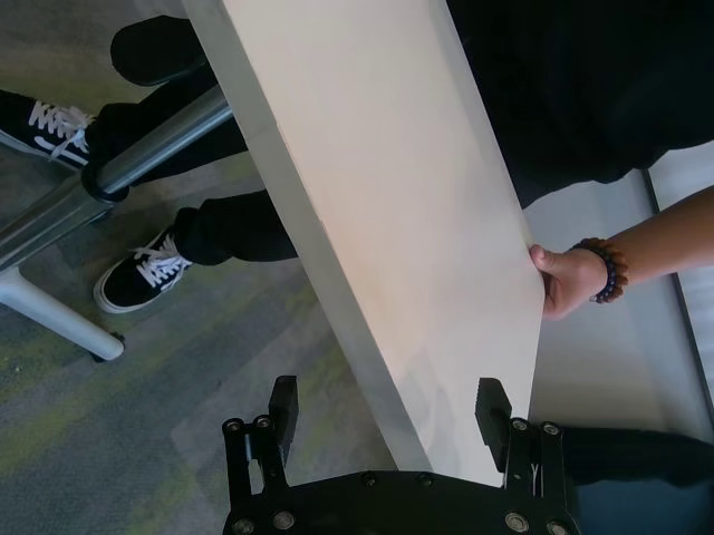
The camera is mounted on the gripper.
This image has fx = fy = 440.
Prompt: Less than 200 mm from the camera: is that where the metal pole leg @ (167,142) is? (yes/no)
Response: no

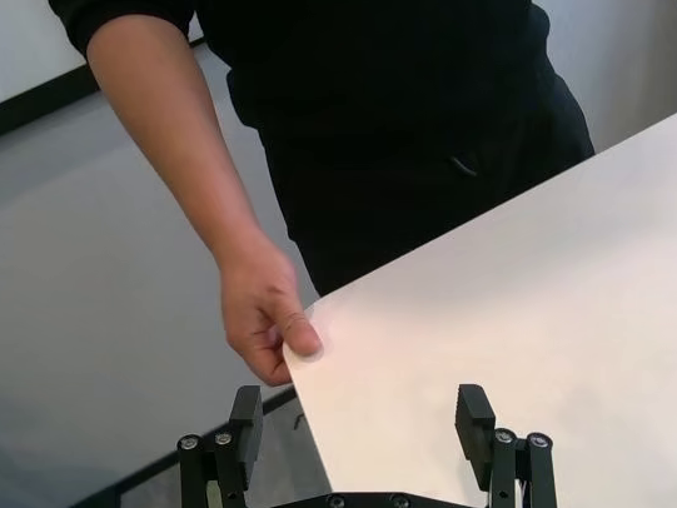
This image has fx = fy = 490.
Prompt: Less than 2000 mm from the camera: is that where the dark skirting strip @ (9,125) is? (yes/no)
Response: yes

